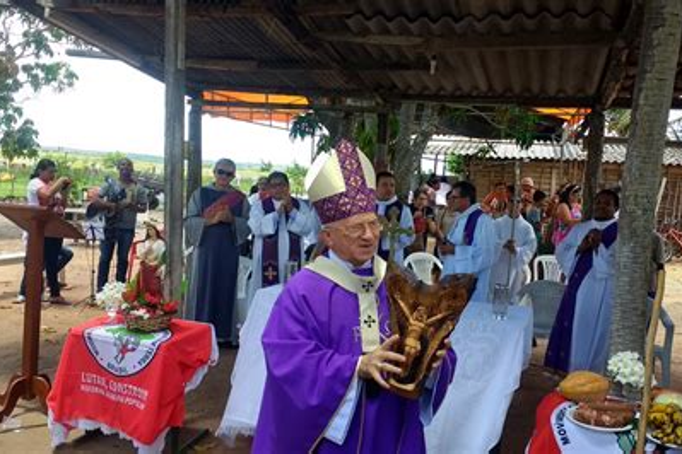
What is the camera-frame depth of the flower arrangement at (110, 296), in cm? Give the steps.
Opposite edges: (94, 299), (123, 299)
Real size across the line of sight ≈ 19.6 cm
Apparent size = 123 - 94 = 29 px
Focal length ≈ 620 px
Distance = focal length × real size / apparent size = 620 × 19.6 / 29 = 419.0 cm
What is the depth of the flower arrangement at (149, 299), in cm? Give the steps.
Opposite edges: (121, 295), (177, 304)
Real size across the line of sight ≈ 37.1 cm
Apparent size = √((177 - 121)² + (304 - 295)²) = 57 px
Distance = focal length × real size / apparent size = 620 × 37.1 / 57 = 403.5 cm
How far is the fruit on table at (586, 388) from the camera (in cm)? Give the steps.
Opposite edges: (556, 388), (610, 385)
Real size across the line of sight ≈ 23.5 cm
Apparent size = √((610 - 556)² + (388 - 385)²) = 54 px
Distance = focal length × real size / apparent size = 620 × 23.5 / 54 = 269.8 cm
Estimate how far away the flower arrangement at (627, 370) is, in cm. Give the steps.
Opposite edges: (626, 350), (626, 386)
Real size across the line of sight ≈ 15.0 cm
Apparent size = 386 - 350 = 36 px
Distance = focal length × real size / apparent size = 620 × 15.0 / 36 = 258.3 cm
